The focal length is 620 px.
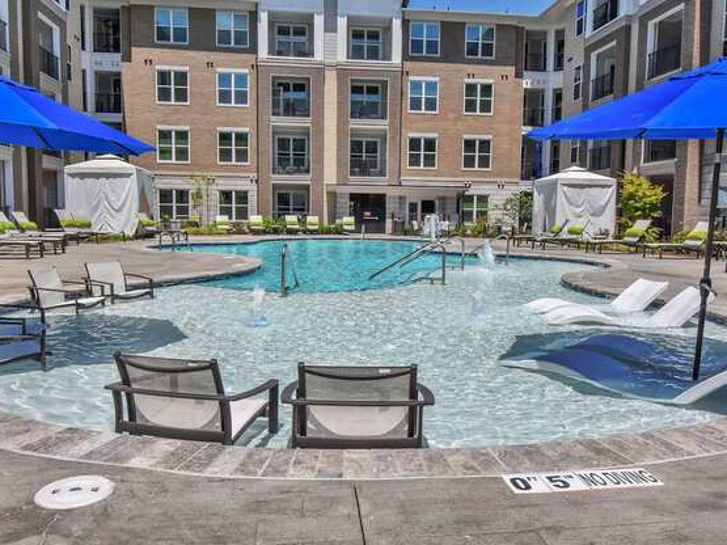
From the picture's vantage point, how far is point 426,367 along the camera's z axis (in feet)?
22.5

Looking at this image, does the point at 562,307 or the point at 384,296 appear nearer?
the point at 562,307

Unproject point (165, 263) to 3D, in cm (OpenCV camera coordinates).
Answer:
(-492, -21, 1537)

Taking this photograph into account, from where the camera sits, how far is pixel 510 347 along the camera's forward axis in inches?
304

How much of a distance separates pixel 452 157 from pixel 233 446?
32.2 metres

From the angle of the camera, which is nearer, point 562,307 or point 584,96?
point 562,307

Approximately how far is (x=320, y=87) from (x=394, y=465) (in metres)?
32.3

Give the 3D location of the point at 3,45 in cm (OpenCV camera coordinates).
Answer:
(-1435, -906, 2464)

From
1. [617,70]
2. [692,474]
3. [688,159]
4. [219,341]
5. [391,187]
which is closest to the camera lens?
[692,474]

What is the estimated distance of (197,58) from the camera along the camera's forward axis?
3310 centimetres

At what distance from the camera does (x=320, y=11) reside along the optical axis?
33518 mm

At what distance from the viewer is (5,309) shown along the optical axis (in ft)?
29.8

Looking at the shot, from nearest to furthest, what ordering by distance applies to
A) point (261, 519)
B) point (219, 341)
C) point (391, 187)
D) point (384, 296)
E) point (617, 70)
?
point (261, 519)
point (219, 341)
point (384, 296)
point (617, 70)
point (391, 187)

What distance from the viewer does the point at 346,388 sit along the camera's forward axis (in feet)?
12.6

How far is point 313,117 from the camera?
111 ft

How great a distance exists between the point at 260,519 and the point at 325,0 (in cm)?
3456

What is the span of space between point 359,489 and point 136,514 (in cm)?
109

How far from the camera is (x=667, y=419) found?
5176 mm

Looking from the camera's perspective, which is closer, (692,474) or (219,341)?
(692,474)

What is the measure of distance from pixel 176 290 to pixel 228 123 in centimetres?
2366

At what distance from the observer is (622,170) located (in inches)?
1150

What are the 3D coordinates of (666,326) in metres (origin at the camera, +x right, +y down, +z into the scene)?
(3.95, 0.71, 8.00)

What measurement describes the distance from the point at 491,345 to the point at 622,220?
19468 millimetres
